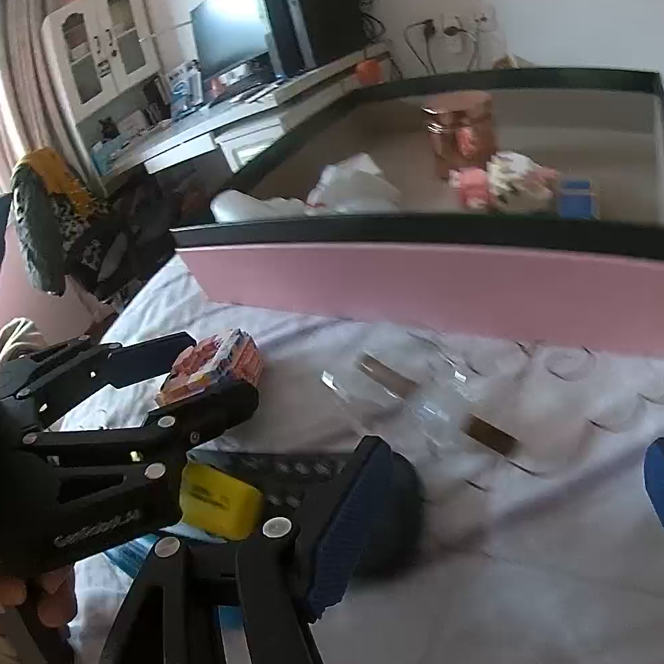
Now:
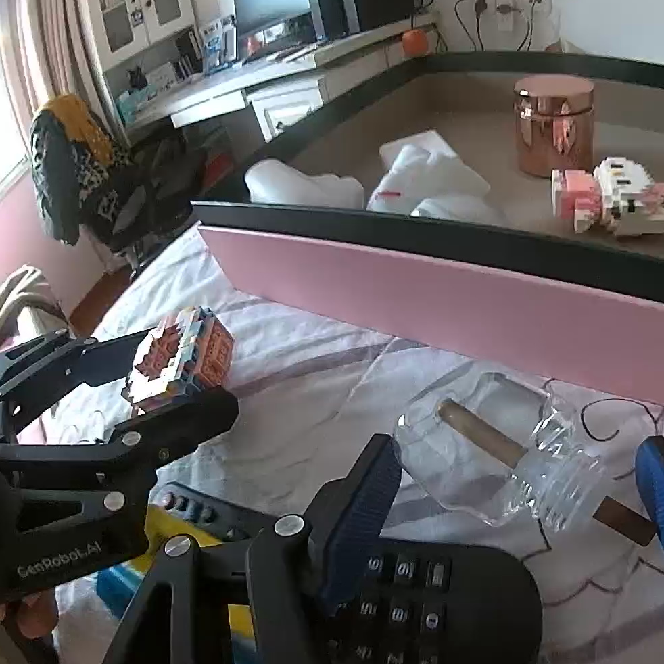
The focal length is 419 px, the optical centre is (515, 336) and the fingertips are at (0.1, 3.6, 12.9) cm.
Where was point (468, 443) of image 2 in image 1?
[376, 384]
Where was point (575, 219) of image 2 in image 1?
[469, 207]
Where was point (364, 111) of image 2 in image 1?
[311, 142]
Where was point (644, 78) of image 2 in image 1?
[545, 81]
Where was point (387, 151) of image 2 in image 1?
[326, 174]
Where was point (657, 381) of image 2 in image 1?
[535, 321]
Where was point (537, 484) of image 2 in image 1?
[425, 411]
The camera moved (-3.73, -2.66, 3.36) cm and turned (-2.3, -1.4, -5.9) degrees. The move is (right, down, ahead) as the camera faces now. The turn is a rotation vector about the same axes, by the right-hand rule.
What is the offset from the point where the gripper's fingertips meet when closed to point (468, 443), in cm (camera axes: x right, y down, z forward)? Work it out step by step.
Same point in image 1: (376, 384)
Lens distortion: small
Without the rotation = (376, 384) rotated by (2.3, 1.4, 5.9) degrees = (384, 353)
Disparity in y = 353 - 443 = -90 px
Pixels from centre = 353 - 336 = 17 px
Depth = (focal length × move down - pixels from centre × move ahead) / disparity = (419 × (-2.66) - 17 × 3.36) / (-90) = (-1114.54 - 57.12) / (-90) = -1171.66 / (-90) = 13.0 cm
Right of the camera = (x - centre x) × depth / focal length = (468 - 515) × 13.0 / 419 = -1.5 cm
Down from the camera = (y - centre y) × depth / focal length = (443 - 336) × 13.0 / 419 = 3.3 cm
Offset = (right, down, depth) - fingertips = (-1.5, 3.3, 13.0) - (0.1, 3.6, 12.9) = (-1.6, -0.3, 0.1) cm
Is that point where the fingertips would close? yes
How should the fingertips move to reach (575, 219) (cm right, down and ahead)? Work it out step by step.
Same point in image 1: (469, 207)
Lens distortion: small
Without the rotation = (469, 207) rotated by (2.3, 1.4, 5.9) degrees = (493, 185)
Disparity in x = 493 - 575 = -82 px
Pixels from centre = 493 - 515 = -22 px
Depth = (focal length × move right - pixels from centre × move ahead) / disparity = (419 × (-3.73) - (-22) × 3.36) / (-82) = (-1562.87 - (-73.92)) / (-82) = -1488.95 / (-82) = 18.2 cm
Right of the camera ≈ 2.7 cm
Down from the camera ≈ -5.3 cm
Offset = (right, down, depth) - fingertips = (2.7, -5.3, 18.2) - (0.1, 3.6, 12.9) = (2.6, -8.9, 5.3) cm
Is that point where the fingertips would close? no
